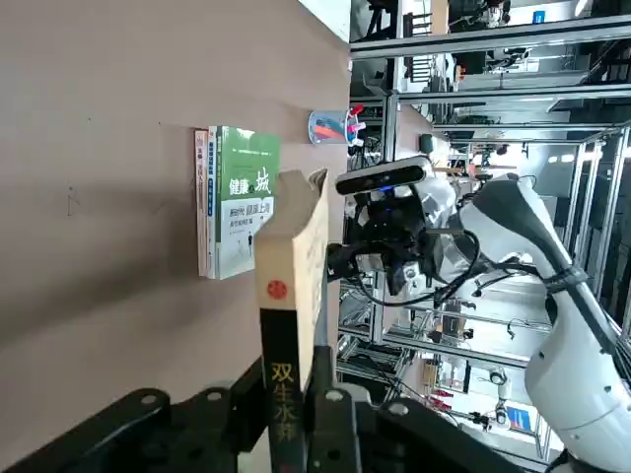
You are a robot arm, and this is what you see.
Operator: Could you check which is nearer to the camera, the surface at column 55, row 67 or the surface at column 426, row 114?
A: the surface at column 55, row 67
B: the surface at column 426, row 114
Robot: A
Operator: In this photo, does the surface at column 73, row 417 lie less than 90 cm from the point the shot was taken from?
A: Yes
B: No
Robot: A
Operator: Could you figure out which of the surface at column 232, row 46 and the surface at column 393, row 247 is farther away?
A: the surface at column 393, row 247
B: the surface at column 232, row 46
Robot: B
